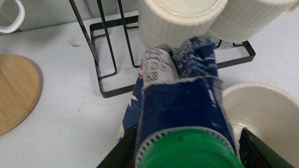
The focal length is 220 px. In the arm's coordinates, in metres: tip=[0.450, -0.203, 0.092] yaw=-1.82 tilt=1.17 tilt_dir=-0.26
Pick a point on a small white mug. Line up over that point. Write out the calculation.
Small white mug: pixel (0, 0)
Spot straight below the gripper: (184, 129)
Offset right in the picture ≈ -0.166 m
Offset up in the picture ≈ 0.145 m
Picture right, in the arm's axes = (cos(yaw), sin(yaw)) = (cos(-1.82), sin(-1.82)) = (-0.247, -0.969)
Picture up, in the arm's axes = (-sin(yaw), cos(yaw)) = (0.969, -0.247)
Move = offset right × picture right + offset up × picture up = -0.166 × (-0.247, -0.969) + 0.145 × (0.969, -0.247) = (0.182, 0.125) m
Target = tip + move = (0.450, -0.203) + (0.182, 0.125) = (0.632, -0.078) m
Distance to move = √(0.182² + 0.125²) = 0.221 m
Lined up before the move (within 0.02 m)? 0.221 ≥ 0.02, so no
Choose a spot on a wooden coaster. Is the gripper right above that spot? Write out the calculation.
Wooden coaster: pixel (8, 93)
Spot straight below the gripper: (184, 129)
Offset right in the picture ≈ -0.203 m
Offset up in the picture ≈ 0.114 m
Picture right, in the arm's axes = (cos(yaw), sin(yaw)) = (cos(-1.82), sin(-1.82)) = (-0.247, -0.969)
Picture up, in the arm's axes = (-sin(yaw), cos(yaw)) = (0.969, -0.247)
Move = offset right × picture right + offset up × picture up = -0.203 × (-0.247, -0.969) + 0.114 × (0.969, -0.247) = (0.161, 0.169) m
Target = tip + move = (0.450, -0.203) + (0.161, 0.169) = (0.611, -0.034) m
Distance to move = √(0.161² + 0.169²) = 0.233 m
Lined up (within 0.02 m)? 0.233 ≥ 0.02, so no
